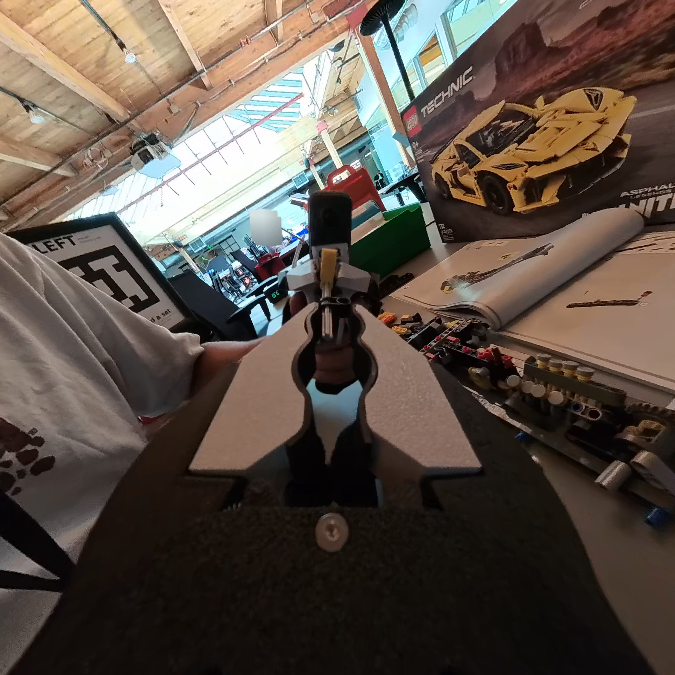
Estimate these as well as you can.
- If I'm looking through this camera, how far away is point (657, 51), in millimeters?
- It's about 240 mm away.
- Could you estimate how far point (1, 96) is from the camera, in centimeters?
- It's about 290.9 cm away.
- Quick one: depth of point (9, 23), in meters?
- About 2.324 m.
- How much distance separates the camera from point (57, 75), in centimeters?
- About 273.6 cm.
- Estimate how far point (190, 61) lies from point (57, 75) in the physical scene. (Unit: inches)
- About 71.9 in.
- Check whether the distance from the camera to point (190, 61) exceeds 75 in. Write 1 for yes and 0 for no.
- 1
